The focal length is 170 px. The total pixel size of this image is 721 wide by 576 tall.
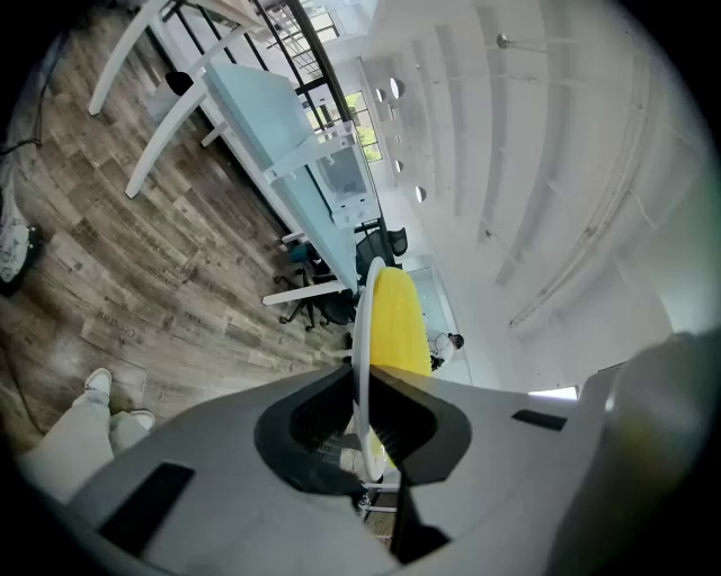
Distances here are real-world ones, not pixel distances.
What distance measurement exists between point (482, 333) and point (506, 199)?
3192 millimetres

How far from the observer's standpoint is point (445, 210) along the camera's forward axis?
208.77 inches

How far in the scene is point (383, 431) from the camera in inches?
3.18

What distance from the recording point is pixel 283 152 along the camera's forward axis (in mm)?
474

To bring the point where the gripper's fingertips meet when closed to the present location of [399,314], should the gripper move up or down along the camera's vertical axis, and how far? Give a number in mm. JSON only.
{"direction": "up", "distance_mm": 32}

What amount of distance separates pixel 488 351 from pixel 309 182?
4.77 meters

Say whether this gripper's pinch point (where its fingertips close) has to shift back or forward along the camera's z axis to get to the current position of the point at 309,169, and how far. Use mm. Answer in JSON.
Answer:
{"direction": "forward", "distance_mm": 578}

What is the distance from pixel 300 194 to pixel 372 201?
1.218 ft

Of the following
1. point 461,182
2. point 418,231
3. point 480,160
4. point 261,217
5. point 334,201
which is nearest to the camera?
point 334,201

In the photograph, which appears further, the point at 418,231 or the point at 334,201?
the point at 418,231

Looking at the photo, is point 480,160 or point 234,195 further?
point 480,160

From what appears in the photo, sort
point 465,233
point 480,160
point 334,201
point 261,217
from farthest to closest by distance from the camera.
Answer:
point 465,233
point 480,160
point 261,217
point 334,201

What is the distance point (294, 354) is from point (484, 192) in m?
5.01

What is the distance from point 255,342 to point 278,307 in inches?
15.02

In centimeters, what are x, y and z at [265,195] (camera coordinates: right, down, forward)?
(-82.6, -81.0, 131.9)

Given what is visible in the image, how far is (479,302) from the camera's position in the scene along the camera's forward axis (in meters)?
4.04

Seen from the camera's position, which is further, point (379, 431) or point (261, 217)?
point (261, 217)

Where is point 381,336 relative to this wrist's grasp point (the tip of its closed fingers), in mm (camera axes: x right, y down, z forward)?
(8, -18, 2)

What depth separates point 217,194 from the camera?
906 mm

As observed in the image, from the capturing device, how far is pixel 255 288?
3.832 ft

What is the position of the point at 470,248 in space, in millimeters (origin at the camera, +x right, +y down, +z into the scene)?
(3596, -1179, 4785)

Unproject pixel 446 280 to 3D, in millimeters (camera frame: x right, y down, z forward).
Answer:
(2764, -133, 4917)

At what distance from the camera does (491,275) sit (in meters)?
4.00

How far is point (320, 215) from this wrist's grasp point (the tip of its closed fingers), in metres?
0.74

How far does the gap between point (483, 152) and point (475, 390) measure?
15.813 feet

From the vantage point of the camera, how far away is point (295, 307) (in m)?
1.60

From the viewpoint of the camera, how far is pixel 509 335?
321.0 centimetres
